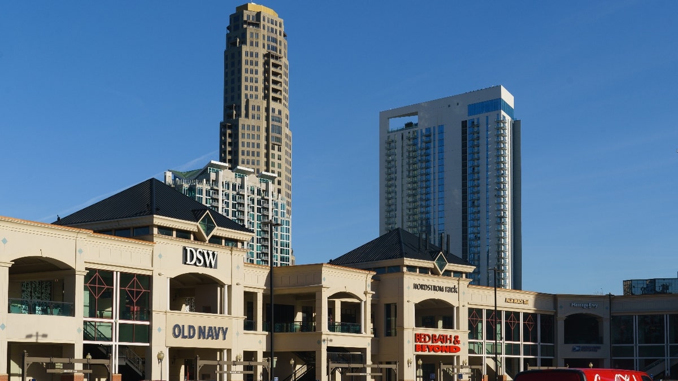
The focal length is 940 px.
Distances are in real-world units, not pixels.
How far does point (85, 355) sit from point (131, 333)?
3.24 m

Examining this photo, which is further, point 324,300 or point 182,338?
point 324,300

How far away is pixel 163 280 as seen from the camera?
63250mm

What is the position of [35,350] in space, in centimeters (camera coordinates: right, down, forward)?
(-1884, 994, 5819)

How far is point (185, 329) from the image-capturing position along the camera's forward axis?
212 ft

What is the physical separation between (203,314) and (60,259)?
1370 cm

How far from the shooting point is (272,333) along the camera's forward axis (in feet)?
191

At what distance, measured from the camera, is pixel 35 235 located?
5431 centimetres

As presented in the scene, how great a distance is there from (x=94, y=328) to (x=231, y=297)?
1337 centimetres

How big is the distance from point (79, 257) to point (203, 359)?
15778mm

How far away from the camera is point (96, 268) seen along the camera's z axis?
58125 mm

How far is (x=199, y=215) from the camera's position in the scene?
6738 centimetres

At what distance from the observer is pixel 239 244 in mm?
71750

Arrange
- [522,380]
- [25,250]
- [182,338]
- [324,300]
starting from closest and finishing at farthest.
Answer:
[522,380] < [25,250] < [182,338] < [324,300]

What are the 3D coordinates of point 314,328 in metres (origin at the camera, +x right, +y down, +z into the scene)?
(-1.98, 11.37, 77.19)

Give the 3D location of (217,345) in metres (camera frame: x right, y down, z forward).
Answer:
(-8.76, 11.18, 67.38)

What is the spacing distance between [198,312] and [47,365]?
1183 centimetres

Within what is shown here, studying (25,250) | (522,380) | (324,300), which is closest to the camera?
(522,380)

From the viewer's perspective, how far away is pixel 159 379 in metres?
61.7

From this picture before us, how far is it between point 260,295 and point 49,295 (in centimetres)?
2027

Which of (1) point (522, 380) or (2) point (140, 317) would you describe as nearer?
(1) point (522, 380)

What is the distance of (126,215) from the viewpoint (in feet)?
212
